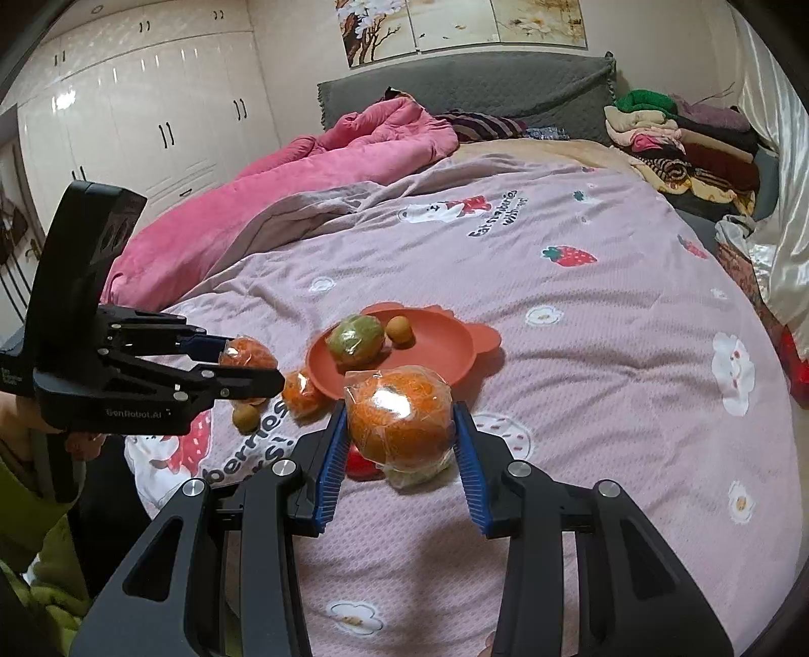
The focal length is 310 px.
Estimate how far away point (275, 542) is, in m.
0.051
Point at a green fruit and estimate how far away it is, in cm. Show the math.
Position in the image: (358, 338)
Edges: (336, 361), (377, 320)
Apparent size = √((377 - 336)² + (361 - 320)²) = 58 px
Actual size ≈ 5.3 cm
Distance from the camera = focal length × actual size / apparent size = 310 × 5.3 / 58 = 28.3 cm
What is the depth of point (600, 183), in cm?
59.1
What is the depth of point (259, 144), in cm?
227.0
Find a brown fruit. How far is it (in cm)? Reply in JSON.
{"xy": [245, 416], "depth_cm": 25.1}
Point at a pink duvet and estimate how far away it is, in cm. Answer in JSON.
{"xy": [380, 144], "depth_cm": 79.1}
